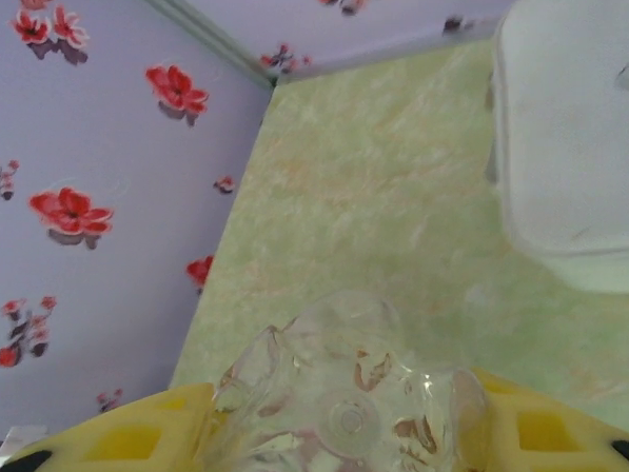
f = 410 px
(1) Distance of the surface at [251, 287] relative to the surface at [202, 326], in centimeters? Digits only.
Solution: 12.9
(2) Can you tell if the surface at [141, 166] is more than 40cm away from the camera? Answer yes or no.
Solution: yes
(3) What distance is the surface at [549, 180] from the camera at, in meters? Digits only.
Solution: 0.296
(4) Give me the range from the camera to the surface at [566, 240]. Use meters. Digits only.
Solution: 0.274
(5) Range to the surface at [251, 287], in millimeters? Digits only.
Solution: 637
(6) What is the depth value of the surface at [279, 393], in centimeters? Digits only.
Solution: 8.0
